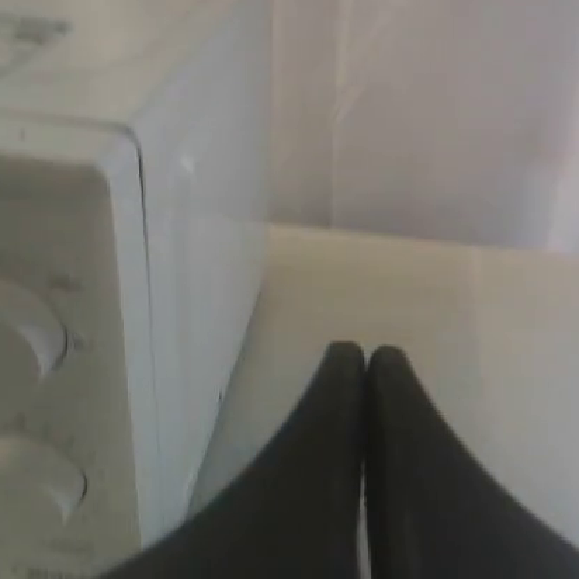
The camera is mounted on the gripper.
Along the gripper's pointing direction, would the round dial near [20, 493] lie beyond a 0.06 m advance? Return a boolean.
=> True
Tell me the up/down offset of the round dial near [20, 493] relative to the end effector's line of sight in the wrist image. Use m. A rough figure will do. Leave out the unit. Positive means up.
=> -0.14
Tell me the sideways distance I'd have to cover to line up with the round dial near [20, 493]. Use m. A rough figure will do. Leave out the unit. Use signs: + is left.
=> +0.14
